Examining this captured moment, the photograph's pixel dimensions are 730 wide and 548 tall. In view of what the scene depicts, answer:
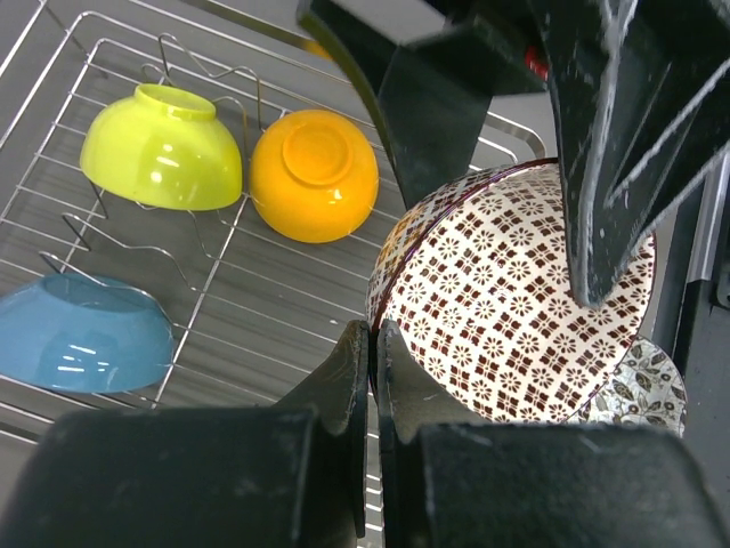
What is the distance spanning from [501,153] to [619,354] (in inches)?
12.39

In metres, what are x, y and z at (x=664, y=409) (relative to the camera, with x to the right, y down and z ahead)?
(0.253, 0.116, 0.380)

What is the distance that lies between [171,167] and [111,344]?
0.394 ft

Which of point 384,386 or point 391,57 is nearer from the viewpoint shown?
point 384,386

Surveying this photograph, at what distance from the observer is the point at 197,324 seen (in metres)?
0.38

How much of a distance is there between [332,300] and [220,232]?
115mm

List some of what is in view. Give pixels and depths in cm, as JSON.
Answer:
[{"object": "yellow-green bowl", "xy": [161, 150], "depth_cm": 28.9}, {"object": "blue bowl", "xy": [80, 333], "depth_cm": 27.3}, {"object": "orange bowl", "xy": [314, 174], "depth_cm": 33.3}]

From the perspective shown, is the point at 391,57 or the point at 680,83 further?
the point at 391,57

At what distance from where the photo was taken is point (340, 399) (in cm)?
8.4

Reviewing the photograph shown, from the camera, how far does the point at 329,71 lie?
1.435 ft

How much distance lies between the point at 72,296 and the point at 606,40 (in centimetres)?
31.4

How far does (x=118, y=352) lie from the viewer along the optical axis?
0.28 meters

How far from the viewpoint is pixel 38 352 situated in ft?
0.86

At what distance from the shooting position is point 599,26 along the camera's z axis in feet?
0.33

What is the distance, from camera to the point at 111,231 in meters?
0.38

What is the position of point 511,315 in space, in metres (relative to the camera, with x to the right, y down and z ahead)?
(0.060, 0.017, 0.190)

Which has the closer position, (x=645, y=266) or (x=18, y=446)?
(x=645, y=266)

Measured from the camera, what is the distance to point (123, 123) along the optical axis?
0.29 m
